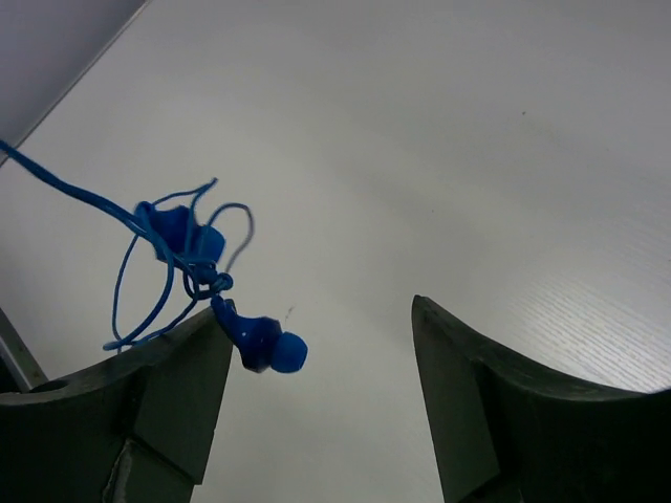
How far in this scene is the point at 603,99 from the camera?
1.004 ft

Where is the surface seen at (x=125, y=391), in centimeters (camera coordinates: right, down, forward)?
(-3.8, 2.5, 7.4)

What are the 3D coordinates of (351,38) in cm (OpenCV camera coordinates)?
(1.4, -21.1, 40.1)

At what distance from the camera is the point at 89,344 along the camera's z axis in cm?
36.7

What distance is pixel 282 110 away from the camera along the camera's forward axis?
1.295 ft

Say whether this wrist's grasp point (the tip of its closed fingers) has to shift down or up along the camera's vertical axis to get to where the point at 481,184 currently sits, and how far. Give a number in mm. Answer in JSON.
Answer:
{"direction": "up", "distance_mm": 72}

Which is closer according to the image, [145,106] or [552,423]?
[552,423]

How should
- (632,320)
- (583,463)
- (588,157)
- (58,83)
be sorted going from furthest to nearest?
(58,83) → (588,157) → (632,320) → (583,463)

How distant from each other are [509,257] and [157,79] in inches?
16.56

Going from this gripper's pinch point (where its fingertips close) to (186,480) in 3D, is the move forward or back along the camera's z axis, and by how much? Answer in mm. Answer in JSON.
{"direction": "back", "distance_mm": 48}

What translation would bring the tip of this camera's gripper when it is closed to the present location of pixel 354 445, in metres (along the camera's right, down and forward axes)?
(0.017, 0.108, 0.125)

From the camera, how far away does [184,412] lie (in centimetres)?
10.0

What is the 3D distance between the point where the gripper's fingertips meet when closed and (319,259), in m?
0.181

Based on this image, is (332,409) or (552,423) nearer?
(552,423)

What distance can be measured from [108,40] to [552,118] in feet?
1.795

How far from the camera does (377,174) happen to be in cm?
34.0

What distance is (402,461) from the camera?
0.262m

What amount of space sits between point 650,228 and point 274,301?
0.266m

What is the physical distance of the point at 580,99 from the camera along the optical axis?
1.022 feet

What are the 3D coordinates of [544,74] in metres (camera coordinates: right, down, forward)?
(0.165, -0.143, 0.327)

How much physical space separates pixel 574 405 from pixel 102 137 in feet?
1.720

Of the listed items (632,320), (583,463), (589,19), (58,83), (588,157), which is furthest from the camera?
(58,83)

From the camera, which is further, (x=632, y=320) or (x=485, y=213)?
(x=485, y=213)

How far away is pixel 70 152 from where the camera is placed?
0.466 m

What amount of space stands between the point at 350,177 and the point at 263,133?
0.105 m

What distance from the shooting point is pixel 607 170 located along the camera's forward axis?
0.942 ft

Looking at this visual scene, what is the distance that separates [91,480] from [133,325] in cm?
32.6
